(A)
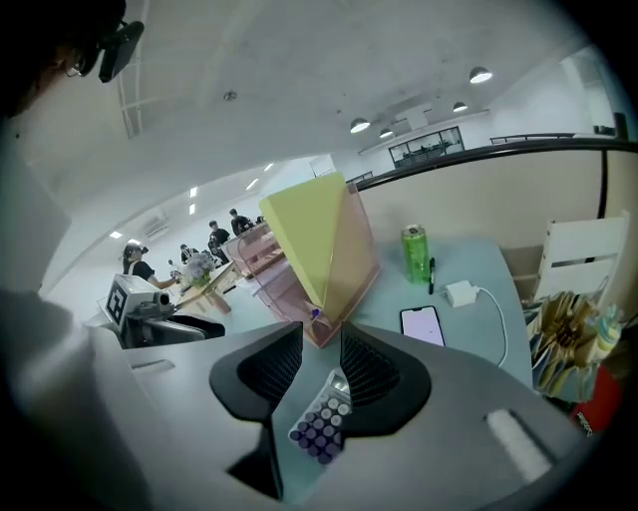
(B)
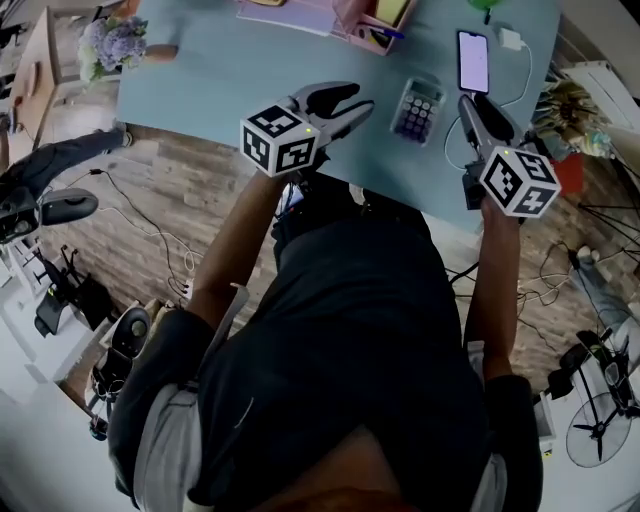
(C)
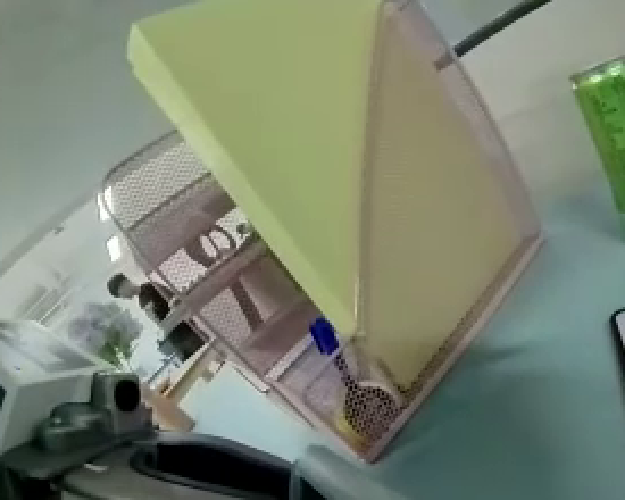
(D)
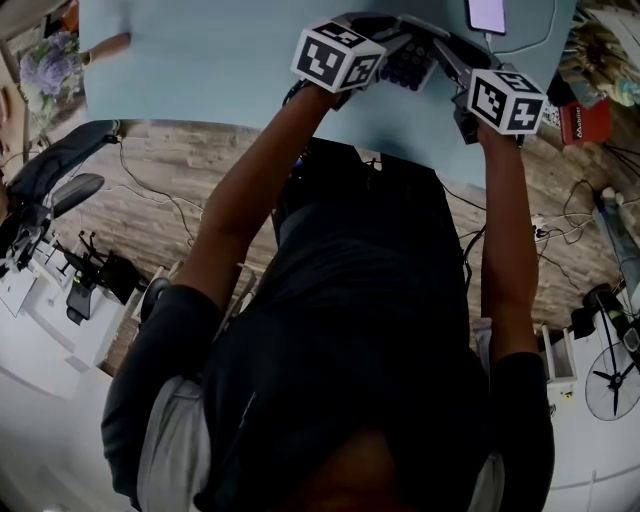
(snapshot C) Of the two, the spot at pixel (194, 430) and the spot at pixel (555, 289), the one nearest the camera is the spot at pixel (555, 289).
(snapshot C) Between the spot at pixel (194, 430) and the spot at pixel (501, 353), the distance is 2 feet.
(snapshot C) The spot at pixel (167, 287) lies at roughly 1 foot from the camera.
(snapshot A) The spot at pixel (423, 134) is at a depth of 14 feet.
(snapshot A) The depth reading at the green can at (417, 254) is 1 foot.
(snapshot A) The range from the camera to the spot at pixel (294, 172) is 17 feet.
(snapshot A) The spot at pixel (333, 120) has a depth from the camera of 12 feet.
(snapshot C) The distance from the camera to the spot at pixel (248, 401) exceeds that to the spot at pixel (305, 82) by 1 foot.
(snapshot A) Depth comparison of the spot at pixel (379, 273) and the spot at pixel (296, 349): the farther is the spot at pixel (379, 273).
